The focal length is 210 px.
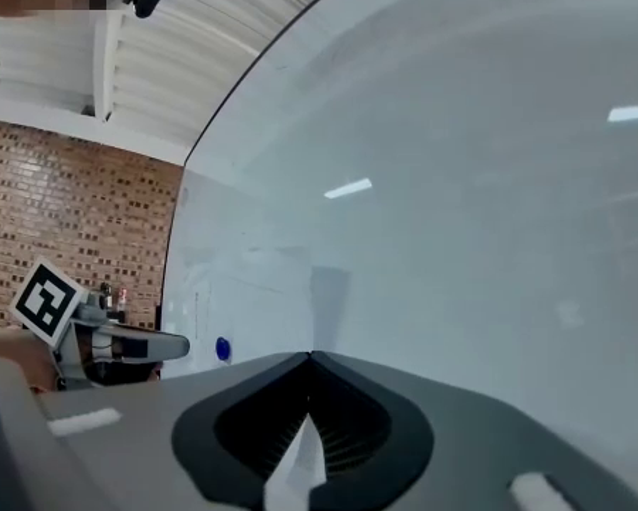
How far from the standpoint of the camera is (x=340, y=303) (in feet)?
0.447

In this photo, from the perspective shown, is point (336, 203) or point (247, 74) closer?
point (336, 203)

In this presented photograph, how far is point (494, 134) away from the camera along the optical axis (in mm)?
83

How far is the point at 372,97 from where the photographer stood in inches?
5.51

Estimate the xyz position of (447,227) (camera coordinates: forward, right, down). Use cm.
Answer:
(9.8, 6.4, -1.4)

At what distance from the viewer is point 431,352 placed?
0.094 metres

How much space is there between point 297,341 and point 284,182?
145mm

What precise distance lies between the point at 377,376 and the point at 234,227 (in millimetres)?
244

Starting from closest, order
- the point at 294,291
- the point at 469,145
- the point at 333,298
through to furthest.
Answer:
the point at 469,145, the point at 333,298, the point at 294,291

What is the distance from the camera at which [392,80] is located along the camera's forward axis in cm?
12.8

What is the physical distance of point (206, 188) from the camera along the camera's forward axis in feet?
1.291

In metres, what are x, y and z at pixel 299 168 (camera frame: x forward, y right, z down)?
(0.188, -0.017, -0.080)

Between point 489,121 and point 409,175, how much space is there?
0.177ft

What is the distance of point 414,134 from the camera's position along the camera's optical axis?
115 mm

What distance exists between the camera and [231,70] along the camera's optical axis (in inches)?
46.08

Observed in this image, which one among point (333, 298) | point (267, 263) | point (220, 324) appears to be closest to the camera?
point (333, 298)

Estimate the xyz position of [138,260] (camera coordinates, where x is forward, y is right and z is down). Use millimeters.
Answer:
(1372, -1416, 47)

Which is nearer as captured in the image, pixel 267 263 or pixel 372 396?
pixel 372 396

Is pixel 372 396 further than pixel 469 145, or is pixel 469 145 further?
pixel 469 145

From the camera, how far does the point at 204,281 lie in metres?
0.314

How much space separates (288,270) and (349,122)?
130mm

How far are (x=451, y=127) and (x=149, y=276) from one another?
6.429 ft

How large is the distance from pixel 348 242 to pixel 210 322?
0.818 feet
